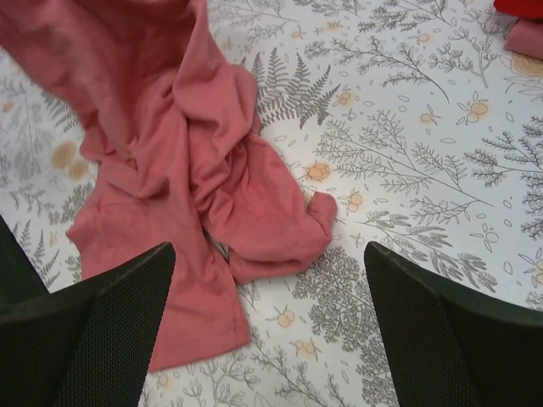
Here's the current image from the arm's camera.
The spot at (515,342) is at a depth of 0.057 meters.
Checking the spot at (470,383) against the spot at (57,215), the farther from the camera turns out to be the spot at (57,215).
The camera sees the spot at (220,31) at a depth of 0.413 meters.
The spot at (132,293) has a depth from the camera of 0.105 meters.
Looking through the camera, the spot at (221,271) is about 0.292 meters away.
